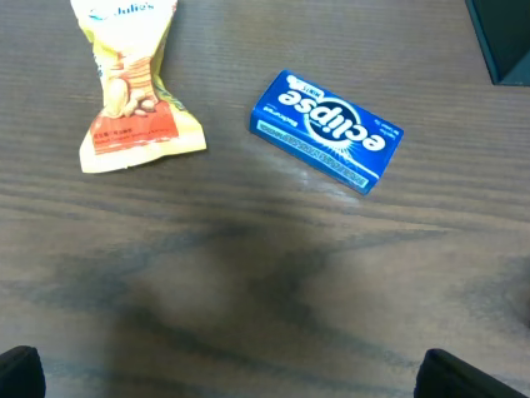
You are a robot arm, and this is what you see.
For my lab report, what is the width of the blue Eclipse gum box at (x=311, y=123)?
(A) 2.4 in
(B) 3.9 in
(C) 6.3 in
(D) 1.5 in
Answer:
D
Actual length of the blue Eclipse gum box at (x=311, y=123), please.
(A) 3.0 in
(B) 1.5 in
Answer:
A
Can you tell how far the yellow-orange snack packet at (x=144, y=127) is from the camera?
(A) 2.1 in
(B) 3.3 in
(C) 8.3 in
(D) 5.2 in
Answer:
C
